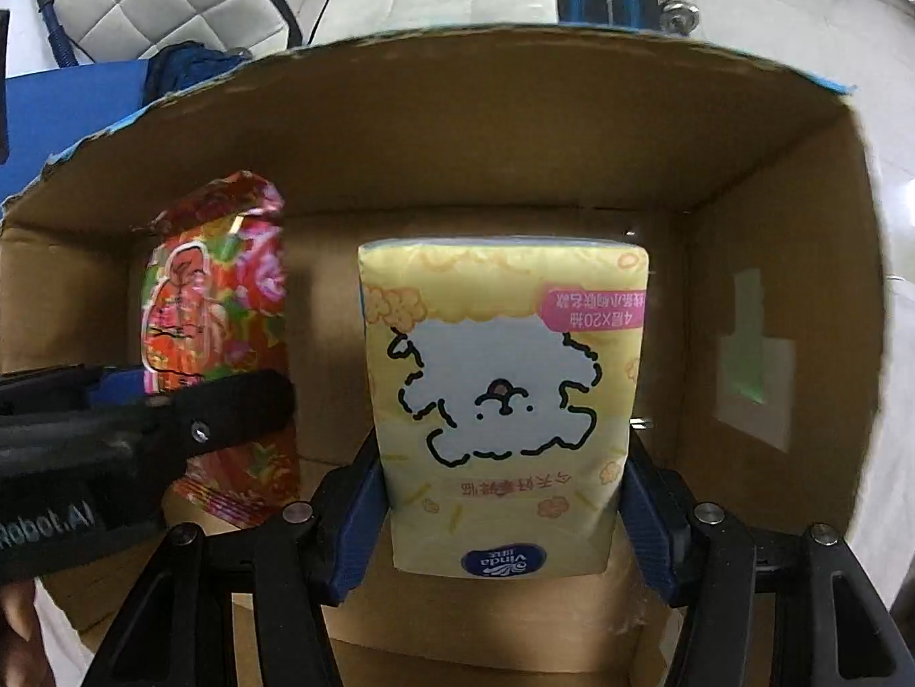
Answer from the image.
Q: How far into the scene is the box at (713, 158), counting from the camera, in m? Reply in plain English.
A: The camera is separated from the box at (713, 158) by 0.097 m.
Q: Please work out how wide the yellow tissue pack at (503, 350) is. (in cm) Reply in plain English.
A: The real width of the yellow tissue pack at (503, 350) is roughly 5.8 cm.
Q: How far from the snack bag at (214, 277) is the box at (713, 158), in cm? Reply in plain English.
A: From the box at (713, 158) to the snack bag at (214, 277) it is 14.3 cm.
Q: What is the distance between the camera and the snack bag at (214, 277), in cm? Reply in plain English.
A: The snack bag at (214, 277) has a depth from the camera of 9.7 cm.
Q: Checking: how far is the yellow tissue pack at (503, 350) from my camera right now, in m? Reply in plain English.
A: From the viewpoint of this photo, the yellow tissue pack at (503, 350) is 0.086 m away.
